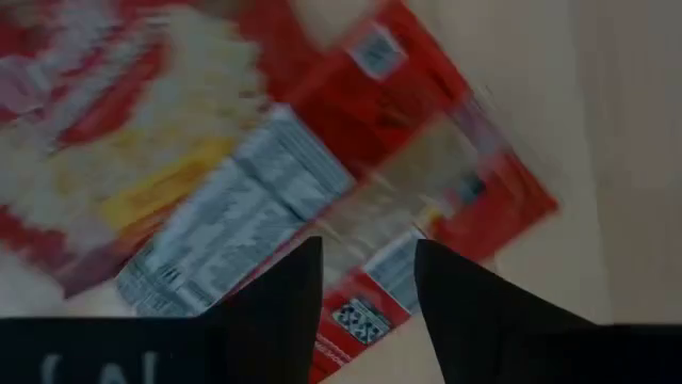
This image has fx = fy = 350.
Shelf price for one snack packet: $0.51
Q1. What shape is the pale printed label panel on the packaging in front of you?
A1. The pale label panel is roughly rectangular.

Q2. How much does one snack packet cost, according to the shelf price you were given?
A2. $0.51

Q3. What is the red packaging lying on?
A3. A pale, light-coloured surface

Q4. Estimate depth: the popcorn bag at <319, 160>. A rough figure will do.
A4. Its depth is about 14 cm.

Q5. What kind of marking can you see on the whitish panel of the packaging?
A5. It is covered with dark, blurry printing that looks like text.

